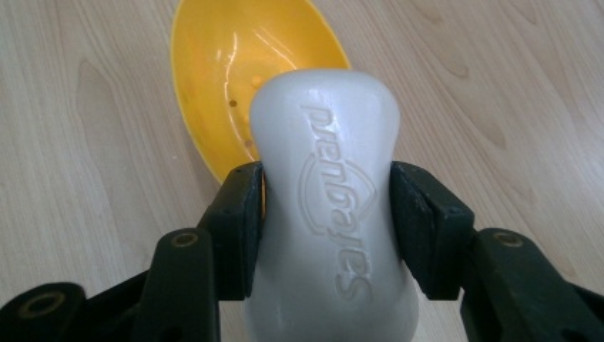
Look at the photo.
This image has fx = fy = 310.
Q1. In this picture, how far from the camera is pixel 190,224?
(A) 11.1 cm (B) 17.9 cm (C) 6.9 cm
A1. B

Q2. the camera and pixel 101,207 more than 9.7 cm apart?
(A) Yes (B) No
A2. A

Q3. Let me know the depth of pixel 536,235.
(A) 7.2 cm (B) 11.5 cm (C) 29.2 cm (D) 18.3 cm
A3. D

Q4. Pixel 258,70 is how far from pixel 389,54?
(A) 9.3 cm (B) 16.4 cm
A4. A

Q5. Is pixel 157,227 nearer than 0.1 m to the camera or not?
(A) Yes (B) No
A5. B

